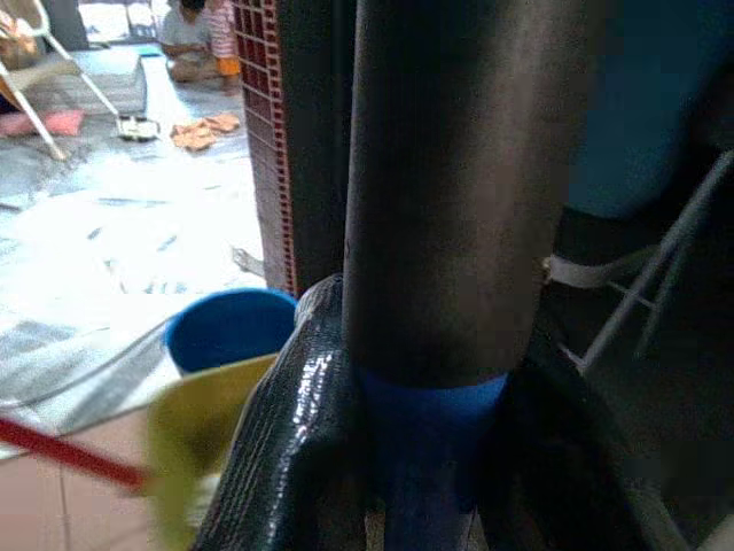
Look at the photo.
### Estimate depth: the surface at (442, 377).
about 6 centimeters

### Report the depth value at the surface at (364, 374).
about 6 centimeters

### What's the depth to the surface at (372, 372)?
about 6 centimeters

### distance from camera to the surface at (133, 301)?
about 133 centimeters

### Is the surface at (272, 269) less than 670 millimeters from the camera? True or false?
false

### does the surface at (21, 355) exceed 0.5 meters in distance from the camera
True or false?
true

